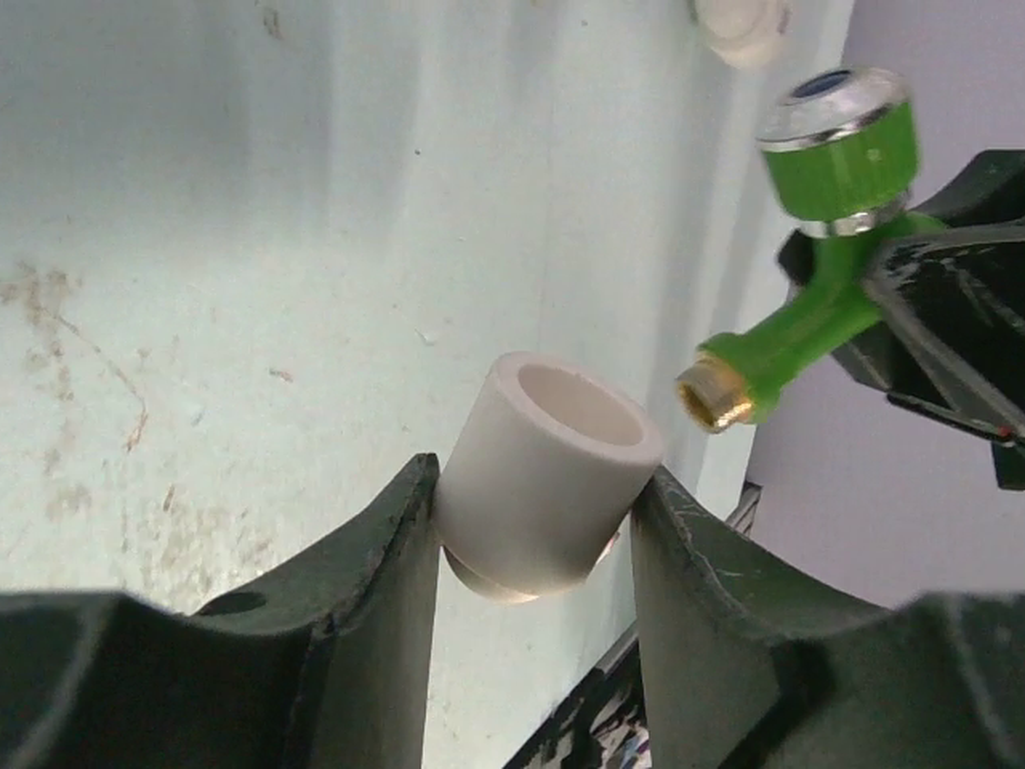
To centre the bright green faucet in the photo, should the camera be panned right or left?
right
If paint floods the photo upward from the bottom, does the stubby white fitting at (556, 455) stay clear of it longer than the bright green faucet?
no
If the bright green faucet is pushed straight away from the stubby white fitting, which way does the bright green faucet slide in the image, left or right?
right
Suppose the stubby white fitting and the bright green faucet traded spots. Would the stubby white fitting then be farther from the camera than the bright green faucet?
yes
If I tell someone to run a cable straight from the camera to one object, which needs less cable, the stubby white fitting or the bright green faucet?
the stubby white fitting
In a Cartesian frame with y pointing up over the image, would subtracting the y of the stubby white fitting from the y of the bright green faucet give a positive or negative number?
positive
